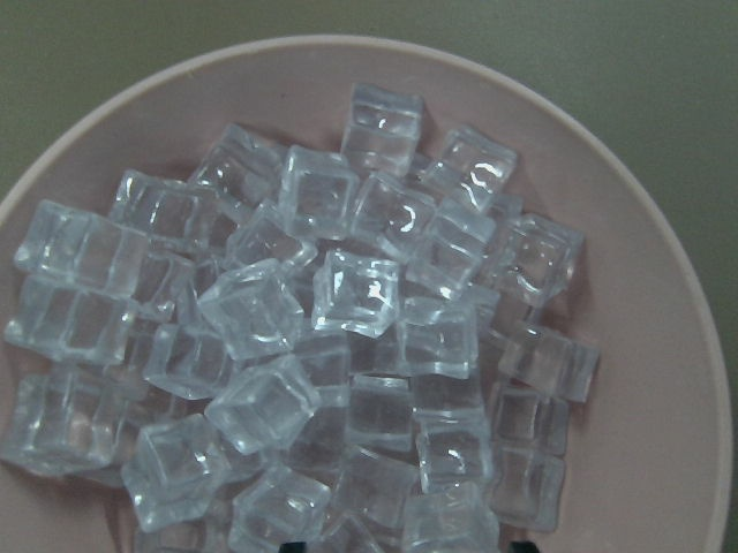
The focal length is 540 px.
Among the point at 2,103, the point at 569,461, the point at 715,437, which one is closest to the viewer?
the point at 715,437

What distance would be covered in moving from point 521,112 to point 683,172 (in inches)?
6.01

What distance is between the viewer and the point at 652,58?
287 mm

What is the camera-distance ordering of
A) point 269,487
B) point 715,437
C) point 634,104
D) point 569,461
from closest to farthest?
point 715,437 → point 269,487 → point 569,461 → point 634,104

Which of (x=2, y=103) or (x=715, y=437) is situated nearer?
(x=715, y=437)

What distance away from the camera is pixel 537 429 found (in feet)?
0.60

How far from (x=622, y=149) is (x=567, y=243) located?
0.400 ft

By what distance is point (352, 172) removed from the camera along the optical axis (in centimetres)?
17.4

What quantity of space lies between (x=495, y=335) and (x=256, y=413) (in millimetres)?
83

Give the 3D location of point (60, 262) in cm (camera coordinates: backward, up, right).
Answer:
(-14.7, 0.5, -8.5)

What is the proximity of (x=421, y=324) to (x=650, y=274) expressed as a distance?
71 mm

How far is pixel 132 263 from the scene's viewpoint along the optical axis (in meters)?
0.15

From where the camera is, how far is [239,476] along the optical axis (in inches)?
6.34

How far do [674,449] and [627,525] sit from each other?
2.8 centimetres

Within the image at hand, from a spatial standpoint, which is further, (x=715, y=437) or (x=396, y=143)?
(x=396, y=143)

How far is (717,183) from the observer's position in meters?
0.27

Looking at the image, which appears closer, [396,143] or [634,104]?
[396,143]

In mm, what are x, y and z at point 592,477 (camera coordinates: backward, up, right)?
(-177, -65, 74)

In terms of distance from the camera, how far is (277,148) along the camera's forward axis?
0.582 ft

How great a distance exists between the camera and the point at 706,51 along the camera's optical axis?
0.29m

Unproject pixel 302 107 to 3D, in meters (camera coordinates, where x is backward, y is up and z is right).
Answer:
(-0.176, 0.056, -0.022)

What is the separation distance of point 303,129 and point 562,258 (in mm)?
98

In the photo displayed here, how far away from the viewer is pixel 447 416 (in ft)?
0.59
